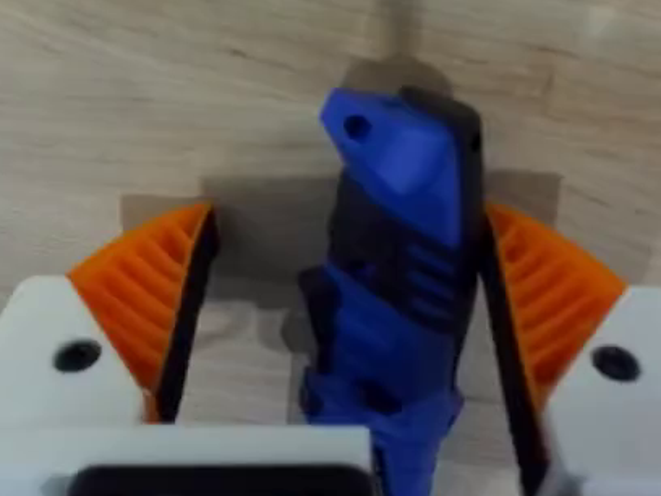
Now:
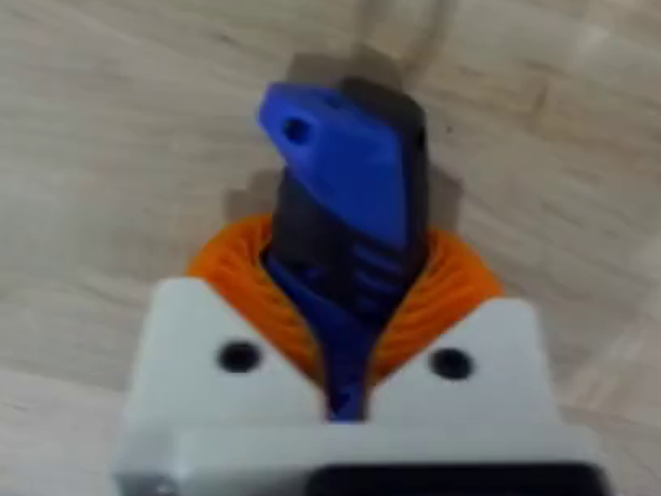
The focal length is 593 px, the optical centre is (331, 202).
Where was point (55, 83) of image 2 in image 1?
[82, 110]
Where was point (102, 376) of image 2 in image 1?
hidden
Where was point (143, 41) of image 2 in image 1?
[160, 62]
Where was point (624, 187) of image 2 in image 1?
[645, 163]
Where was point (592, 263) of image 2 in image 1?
[622, 245]
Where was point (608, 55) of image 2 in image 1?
[611, 32]
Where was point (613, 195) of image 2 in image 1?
[635, 172]
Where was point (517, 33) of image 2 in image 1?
[518, 18]
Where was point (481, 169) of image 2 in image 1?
[498, 157]
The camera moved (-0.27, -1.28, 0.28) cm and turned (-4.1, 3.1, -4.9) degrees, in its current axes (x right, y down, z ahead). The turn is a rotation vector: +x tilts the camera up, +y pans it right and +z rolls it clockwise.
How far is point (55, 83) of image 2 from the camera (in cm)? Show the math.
Match in image 1: (82, 110)
Lens distortion: small
With the camera's turn undone = (82, 110) rotated by (4.1, -3.1, 4.9) degrees = (50, 40)
Shift in y = 40 - 83 = -43 px
Pixels from centre = 40 - 202 = -162 px
Depth = (focal length * move down - pixels from centre * move ahead) / shift = (593 * (-1.28) - (-162) * 0.28) / (-43) = (-759.04 - (-45.36)) / (-43) = -713.68 / (-43) = 16.6 cm
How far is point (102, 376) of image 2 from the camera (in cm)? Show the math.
Match in image 1: hidden, so can't triangulate
Estimated depth ~ 22.7 cm
